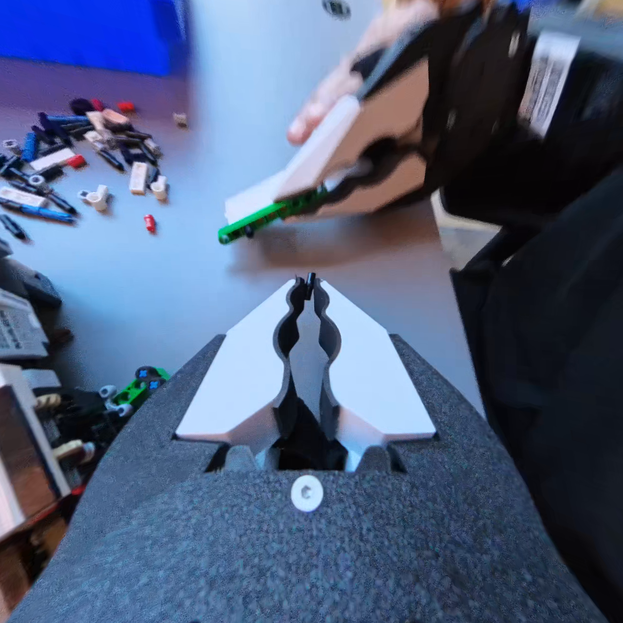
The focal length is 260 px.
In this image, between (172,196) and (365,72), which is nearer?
(365,72)

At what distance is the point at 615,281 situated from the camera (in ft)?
0.655

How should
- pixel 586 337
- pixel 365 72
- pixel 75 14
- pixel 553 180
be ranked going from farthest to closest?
pixel 553 180 > pixel 586 337 > pixel 75 14 > pixel 365 72

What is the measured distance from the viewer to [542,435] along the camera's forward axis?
232mm

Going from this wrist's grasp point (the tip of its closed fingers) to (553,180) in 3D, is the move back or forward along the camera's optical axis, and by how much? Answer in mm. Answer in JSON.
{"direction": "forward", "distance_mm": 94}

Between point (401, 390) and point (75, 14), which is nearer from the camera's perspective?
point (401, 390)

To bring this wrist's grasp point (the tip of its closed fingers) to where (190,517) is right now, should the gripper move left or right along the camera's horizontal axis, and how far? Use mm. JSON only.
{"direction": "left", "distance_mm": 21}

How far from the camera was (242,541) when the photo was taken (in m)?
0.044

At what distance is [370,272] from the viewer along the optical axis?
0.200 meters

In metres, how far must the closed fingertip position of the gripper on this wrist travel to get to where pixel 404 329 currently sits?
0.083

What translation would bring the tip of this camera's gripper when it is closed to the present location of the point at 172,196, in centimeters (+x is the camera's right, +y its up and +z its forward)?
(-9.9, 6.7, 3.3)

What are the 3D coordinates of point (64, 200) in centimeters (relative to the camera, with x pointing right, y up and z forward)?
(-15.5, 7.0, 16.4)

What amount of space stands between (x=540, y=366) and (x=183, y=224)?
1.077 ft

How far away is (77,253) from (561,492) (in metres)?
0.396

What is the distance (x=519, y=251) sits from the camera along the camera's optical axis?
0.284 metres

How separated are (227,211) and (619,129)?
0.193 m

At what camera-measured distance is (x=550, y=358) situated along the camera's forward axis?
0.238 m

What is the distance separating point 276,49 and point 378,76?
207mm

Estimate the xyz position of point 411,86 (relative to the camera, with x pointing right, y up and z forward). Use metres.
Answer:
(0.052, 0.117, 0.136)

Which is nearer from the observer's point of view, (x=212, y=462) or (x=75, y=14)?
(x=212, y=462)

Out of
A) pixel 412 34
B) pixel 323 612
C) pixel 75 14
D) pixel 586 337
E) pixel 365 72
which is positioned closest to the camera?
pixel 323 612

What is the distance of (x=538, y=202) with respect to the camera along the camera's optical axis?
0.265 meters

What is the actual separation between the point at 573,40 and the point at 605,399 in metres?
0.227

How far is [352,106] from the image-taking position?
132 millimetres

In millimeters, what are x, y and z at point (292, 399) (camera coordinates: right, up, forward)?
(-6, -28, 82)

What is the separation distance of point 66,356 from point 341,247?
183mm

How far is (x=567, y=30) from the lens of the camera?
124 mm
